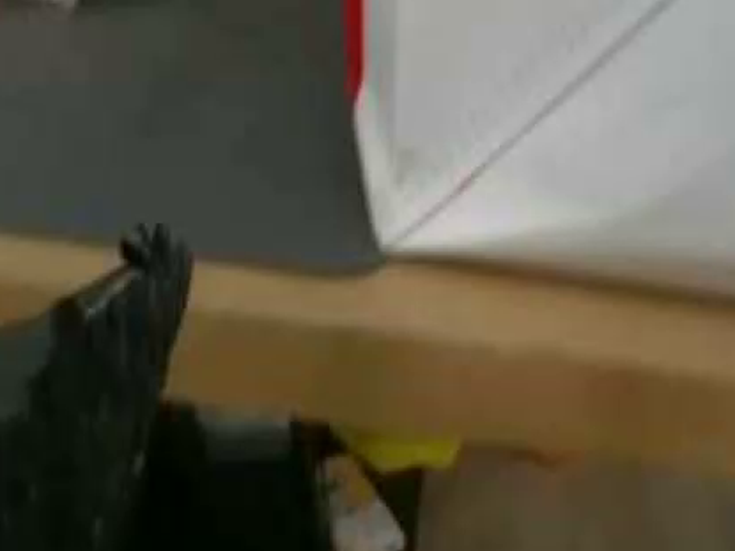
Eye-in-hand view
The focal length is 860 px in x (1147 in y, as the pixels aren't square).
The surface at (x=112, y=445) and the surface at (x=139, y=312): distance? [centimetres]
1.3 cm.

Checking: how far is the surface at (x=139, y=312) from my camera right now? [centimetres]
11.1 cm.

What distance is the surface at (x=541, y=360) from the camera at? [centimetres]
21.4 cm.

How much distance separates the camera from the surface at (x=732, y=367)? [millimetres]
210 mm.

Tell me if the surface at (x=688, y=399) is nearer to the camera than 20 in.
Yes.

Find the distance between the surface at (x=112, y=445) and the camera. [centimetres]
10.4 cm.

